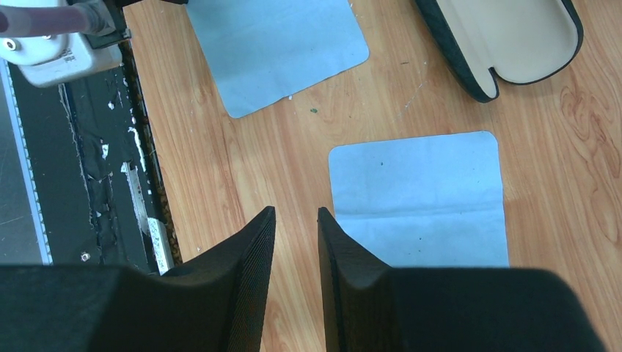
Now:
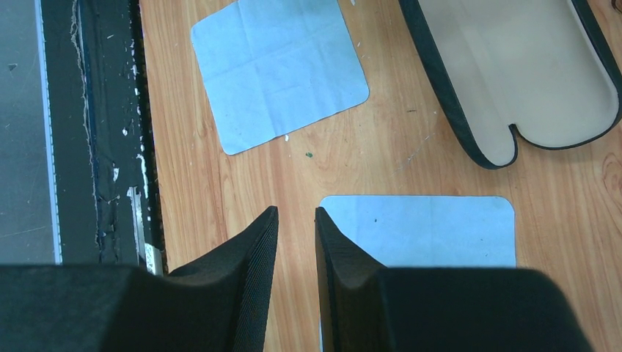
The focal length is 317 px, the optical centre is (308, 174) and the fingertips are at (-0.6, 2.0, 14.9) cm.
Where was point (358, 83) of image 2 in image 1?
[359, 43]
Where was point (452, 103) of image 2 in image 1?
[451, 45]
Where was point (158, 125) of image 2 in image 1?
[150, 95]
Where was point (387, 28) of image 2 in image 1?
out of view
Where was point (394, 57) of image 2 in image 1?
[385, 15]
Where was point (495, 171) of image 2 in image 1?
[480, 110]
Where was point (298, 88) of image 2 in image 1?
[300, 51]
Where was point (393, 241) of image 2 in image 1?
[398, 181]
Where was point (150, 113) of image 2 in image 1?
[139, 83]
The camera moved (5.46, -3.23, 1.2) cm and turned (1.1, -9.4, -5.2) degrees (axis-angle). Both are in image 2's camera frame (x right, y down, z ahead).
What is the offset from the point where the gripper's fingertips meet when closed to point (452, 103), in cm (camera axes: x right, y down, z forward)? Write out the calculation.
Same point in image 1: (451, 45)
Lens distortion: small
Without the rotation = (451, 45) rotated by (-1.1, 9.4, 5.2) degrees = (530, 57)
Shift in x = 530 - 452 = 78 px
Pixels from centre = 530 - 308 = 222 px
Depth = (focal length * move right - pixels from centre * move ahead) / shift = (317 * 5.46 - 222 * 1.2) / 78 = (1730.82 - 266.4) / 78 = 1464.42 / 78 = 18.8 cm
Right of the camera = (x - centre x) * depth / focal length = (452 - 308) * 18.8 / 317 = 8.5 cm
Down from the camera = (y - centre y) * depth / focal length = (103 - 174) * 18.8 / 317 = -4.2 cm
Offset = (right, down, depth) - fingertips = (8.5, -4.2, 18.8) - (-0.6, 2.0, 14.9) = (9.1, -6.2, 3.9) cm
Between the fingers? no
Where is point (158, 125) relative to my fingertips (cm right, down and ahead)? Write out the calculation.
Same point in image 1: (150, 95)
Lens distortion: small
Without the rotation = (150, 95) rotated by (-1.1, 9.4, 5.2) degrees = (218, 95)
Shift in x = 218 - 158 = 60 px
Pixels from centre = 218 - 308 = -90 px
Depth = (focal length * move right - pixels from centre * move ahead) / shift = (317 * 5.46 - (-90) * 1.2) / 60 = (1730.82 - (-108)) / 60 = 1838.82 / 60 = 30.6 cm
Right of the camera = (x - centre x) * depth / focal length = (158 - 308) * 30.6 / 317 = -14.5 cm
Down from the camera = (y - centre y) * depth / focal length = (125 - 174) * 30.6 / 317 = -4.7 cm
Offset = (right, down, depth) - fingertips = (-14.5, -4.7, 30.6) - (-0.6, 2.0, 14.9) = (-13.9, -6.7, 15.7) cm
Between the fingers? no
